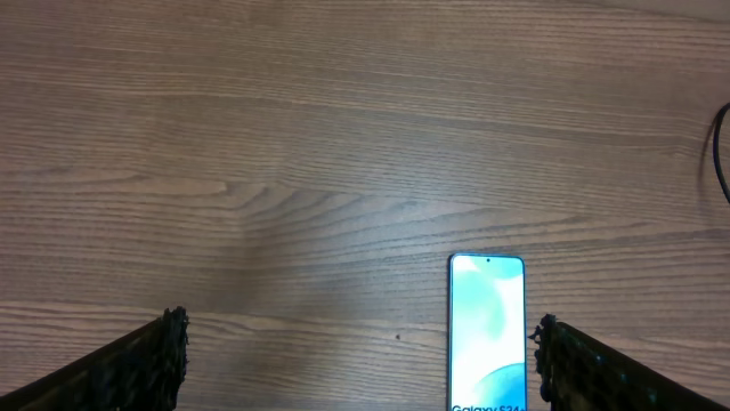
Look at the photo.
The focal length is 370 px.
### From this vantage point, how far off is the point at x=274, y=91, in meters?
The camera is 0.378m from the point at x=274, y=91.

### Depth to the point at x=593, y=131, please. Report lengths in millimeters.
About 406mm.

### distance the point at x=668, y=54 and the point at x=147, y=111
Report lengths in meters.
It comes to 0.583m.

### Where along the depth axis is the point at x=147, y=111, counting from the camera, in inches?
I'd say 14.2in.

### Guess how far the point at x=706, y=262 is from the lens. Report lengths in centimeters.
The point at x=706, y=262 sits about 39.4cm away.

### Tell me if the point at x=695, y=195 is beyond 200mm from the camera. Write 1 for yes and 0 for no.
1

